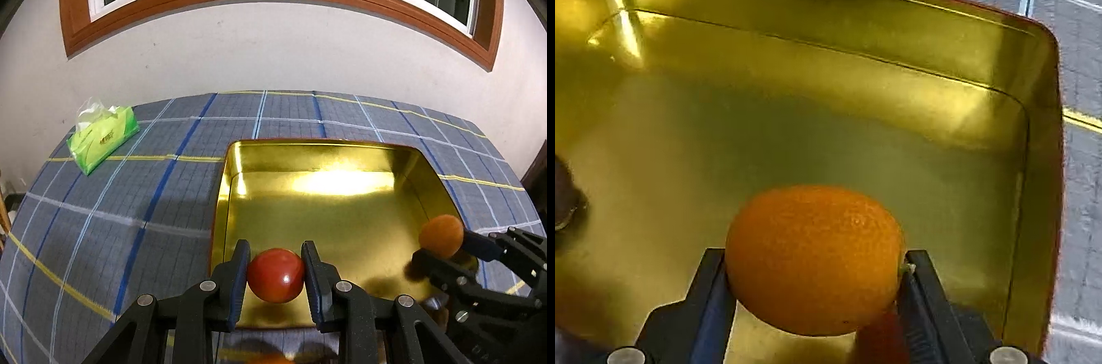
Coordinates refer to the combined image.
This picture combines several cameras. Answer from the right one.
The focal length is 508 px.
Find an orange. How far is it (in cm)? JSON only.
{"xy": [815, 260], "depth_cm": 10.1}
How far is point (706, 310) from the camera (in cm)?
9.3
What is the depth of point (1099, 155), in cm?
21.7
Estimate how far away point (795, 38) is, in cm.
25.5
